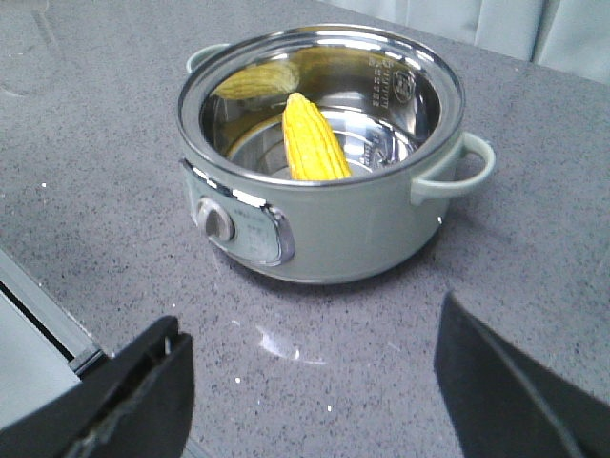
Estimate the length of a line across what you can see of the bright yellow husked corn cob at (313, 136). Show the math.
Actual span ≈ 4.6 cm
Opposite edges: (284, 143), (332, 132)
Span in pixels = √((332 - 284)² + (143 - 132)²) = 49 px
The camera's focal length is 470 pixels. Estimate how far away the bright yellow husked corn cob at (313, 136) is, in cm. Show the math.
Distance from the camera = focal length × actual span / span in pixels = 470 × 4.6 / 49 = 44.1 cm
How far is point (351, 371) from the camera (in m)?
0.368
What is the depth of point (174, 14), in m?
0.835
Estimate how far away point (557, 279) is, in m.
0.417
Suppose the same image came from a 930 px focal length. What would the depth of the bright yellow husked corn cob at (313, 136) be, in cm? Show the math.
Distance from the camera = focal length × actual span / span in pixels = 930 × 4.6 / 49 = 87.3 cm
